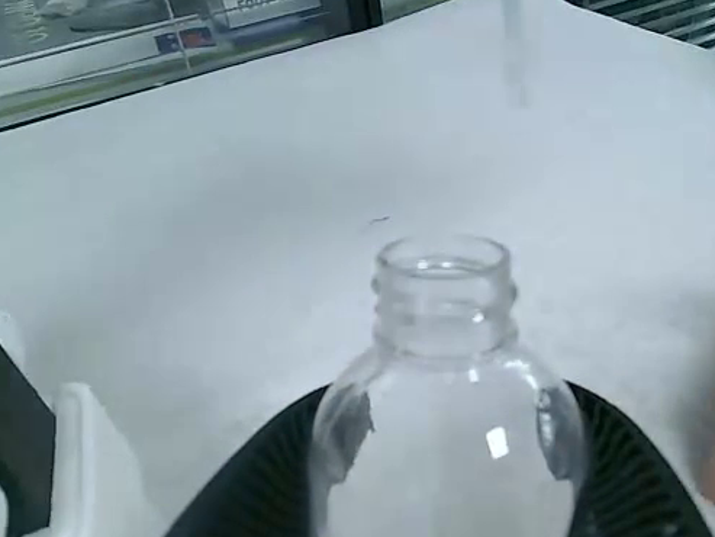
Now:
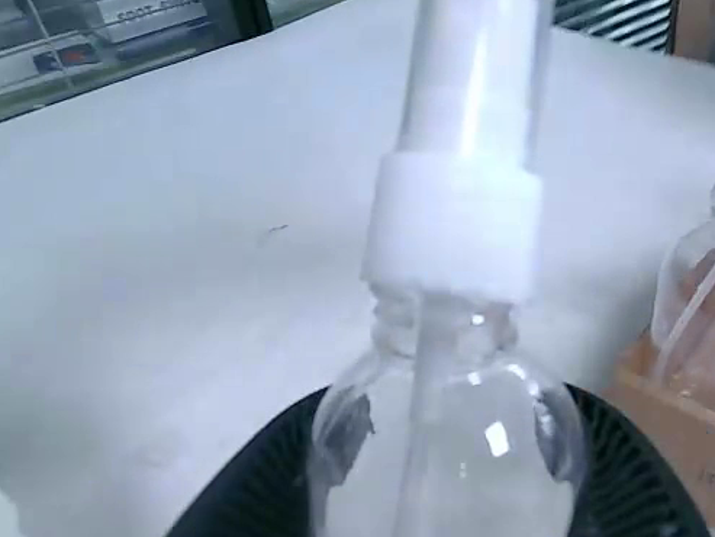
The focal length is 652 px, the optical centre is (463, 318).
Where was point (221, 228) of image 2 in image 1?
[326, 217]
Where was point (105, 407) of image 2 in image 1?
[211, 381]
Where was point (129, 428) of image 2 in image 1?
[233, 404]
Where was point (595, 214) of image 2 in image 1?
[703, 232]
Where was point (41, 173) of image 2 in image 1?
[160, 150]
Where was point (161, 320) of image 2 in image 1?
[267, 301]
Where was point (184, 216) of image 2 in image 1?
[292, 203]
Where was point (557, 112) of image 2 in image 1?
[666, 123]
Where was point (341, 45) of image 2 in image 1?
[449, 43]
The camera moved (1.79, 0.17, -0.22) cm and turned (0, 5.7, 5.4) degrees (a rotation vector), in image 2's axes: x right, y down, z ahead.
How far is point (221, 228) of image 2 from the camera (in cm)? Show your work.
Match in image 1: (326, 217)
Lens distortion: small
Corrected for the turn = (326, 217) rotated by (0, -5.7, -5.4) degrees = (247, 231)
Disparity in x = 247 - 221 = 26 px
Pixels from centre = 247 - 463 = -216 px
Depth = (focal length * move right - pixels from centre * move ahead) / disparity = (652 * 1.79 - (-216) * (-0.22)) / 26 = (1167.08 - 47.52) / 26 = 1119.56 / 26 = 43.1 cm
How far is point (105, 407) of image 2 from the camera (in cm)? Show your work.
Match in image 1: (211, 381)
Lens distortion: small
Corrected for the turn = (211, 381) rotated by (0, -5.7, -5.4) degrees = (141, 411)
Disparity in x = 141 - 105 = 36 px
Pixels from centre = 141 - 463 = -322 px
Depth = (focal length * move right - pixels from centre * move ahead) / disparity = (652 * 1.79 - (-322) * (-0.22)) / 36 = (1167.08 - 70.84) / 36 = 1096.24 / 36 = 30.5 cm
